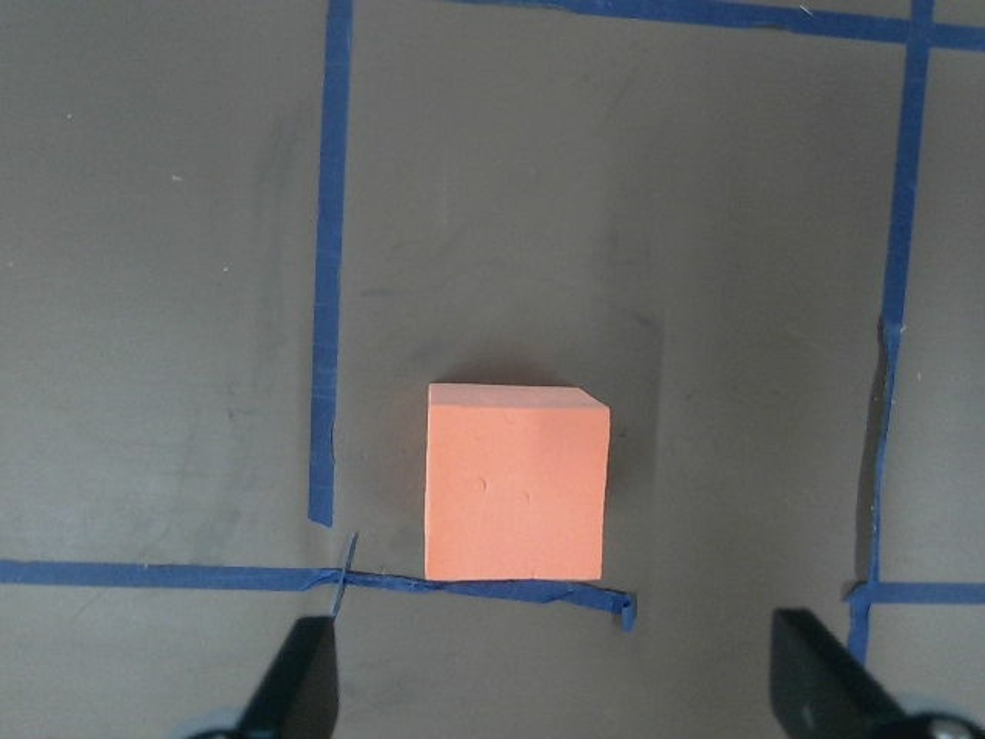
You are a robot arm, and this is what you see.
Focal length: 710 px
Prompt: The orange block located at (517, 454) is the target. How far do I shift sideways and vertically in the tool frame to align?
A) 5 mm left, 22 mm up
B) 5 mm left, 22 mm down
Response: A)

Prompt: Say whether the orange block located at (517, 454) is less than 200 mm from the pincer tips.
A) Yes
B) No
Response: A)

